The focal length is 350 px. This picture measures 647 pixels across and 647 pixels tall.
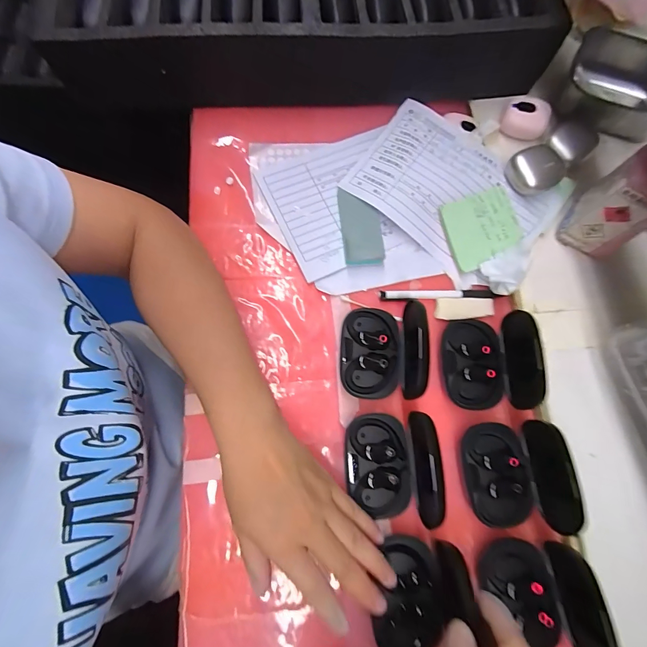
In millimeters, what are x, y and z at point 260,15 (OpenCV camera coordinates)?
(-64, -314, 354)

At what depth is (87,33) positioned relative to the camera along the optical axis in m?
0.337

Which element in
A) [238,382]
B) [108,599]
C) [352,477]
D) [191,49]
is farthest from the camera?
[191,49]

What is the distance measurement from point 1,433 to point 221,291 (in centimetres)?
17.5

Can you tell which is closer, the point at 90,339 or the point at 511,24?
the point at 90,339

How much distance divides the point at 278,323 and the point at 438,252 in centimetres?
19.2

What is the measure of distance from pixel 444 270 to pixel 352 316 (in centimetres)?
12.5

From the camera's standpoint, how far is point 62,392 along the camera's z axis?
0.706 feet

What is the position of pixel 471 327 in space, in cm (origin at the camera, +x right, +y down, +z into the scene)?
(14.7, 0.4, 34.6)

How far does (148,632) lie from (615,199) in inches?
35.06

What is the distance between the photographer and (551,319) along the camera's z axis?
365 mm

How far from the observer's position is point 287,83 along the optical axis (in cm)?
40.2

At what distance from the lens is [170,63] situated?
0.360 m

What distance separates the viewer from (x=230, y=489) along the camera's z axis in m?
0.266

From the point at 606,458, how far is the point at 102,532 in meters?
0.417

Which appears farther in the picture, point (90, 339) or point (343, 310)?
point (343, 310)

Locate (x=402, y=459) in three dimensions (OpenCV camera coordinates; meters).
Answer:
(0.070, 0.121, 0.312)

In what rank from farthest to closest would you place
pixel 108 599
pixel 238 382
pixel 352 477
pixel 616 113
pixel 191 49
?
pixel 616 113, pixel 191 49, pixel 352 477, pixel 238 382, pixel 108 599

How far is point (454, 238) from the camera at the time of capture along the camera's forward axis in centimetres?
38.3

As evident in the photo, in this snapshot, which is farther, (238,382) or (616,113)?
(616,113)

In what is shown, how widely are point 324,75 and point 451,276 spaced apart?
0.886 ft

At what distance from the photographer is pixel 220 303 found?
307 mm

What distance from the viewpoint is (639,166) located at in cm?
29.7
